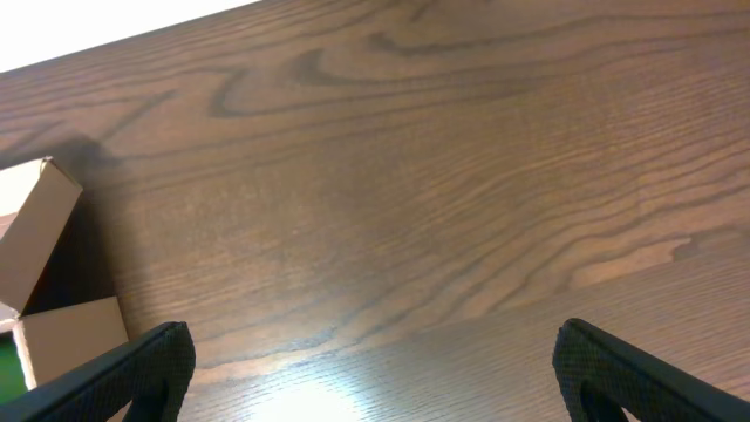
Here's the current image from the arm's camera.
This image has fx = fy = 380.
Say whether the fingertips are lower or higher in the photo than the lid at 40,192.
lower

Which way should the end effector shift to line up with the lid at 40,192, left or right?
left

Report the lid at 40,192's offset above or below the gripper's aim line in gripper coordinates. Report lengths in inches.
1.8 down

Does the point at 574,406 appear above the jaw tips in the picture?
no

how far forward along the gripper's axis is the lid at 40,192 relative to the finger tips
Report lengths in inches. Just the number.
8.4

